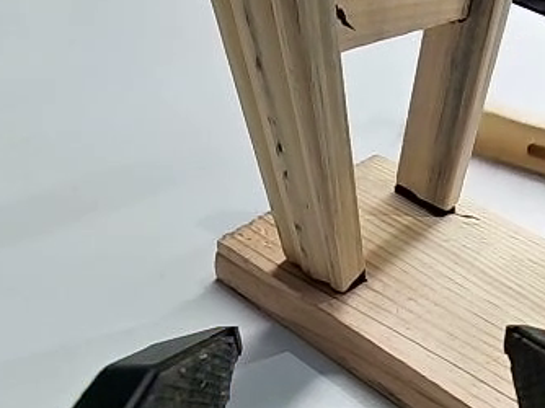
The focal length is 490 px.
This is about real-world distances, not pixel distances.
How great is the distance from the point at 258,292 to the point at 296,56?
0.111 m

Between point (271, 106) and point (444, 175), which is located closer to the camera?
point (271, 106)

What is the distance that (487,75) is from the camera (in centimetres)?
24.5

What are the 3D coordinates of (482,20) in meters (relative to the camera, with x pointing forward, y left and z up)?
(0.234, -0.096, 0.083)

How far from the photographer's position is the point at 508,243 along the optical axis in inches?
10.31

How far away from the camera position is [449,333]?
0.198m

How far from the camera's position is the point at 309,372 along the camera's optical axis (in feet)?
0.689

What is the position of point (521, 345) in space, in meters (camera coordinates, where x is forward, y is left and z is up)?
(0.084, -0.047, -0.026)

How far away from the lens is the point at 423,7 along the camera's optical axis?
209 millimetres

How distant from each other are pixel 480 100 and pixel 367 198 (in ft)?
0.259

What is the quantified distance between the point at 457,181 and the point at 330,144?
0.121 m

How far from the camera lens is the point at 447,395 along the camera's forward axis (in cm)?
17.2

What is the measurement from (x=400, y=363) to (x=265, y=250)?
3.38 inches

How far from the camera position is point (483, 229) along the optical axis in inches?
10.65

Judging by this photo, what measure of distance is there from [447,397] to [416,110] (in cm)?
15.2

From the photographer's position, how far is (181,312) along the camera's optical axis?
24.1 centimetres

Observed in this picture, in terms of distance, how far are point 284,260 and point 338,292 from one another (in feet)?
0.104

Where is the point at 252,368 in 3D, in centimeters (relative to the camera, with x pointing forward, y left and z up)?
(21.3, 1.0, -7.2)

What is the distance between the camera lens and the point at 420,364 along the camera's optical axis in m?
0.182
